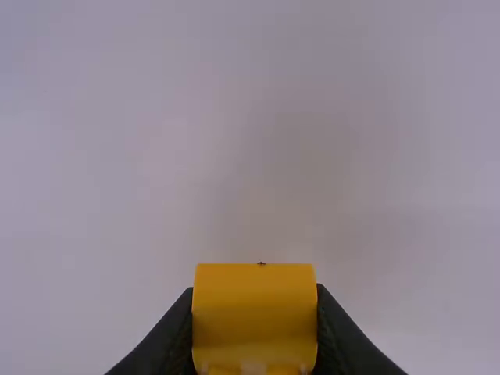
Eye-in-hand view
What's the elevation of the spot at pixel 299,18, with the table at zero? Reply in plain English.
It's 0.0 cm up.

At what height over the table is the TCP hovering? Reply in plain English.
The tips are 4.8 cm up.

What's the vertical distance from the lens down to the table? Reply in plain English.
The camera is at 13.4 cm.

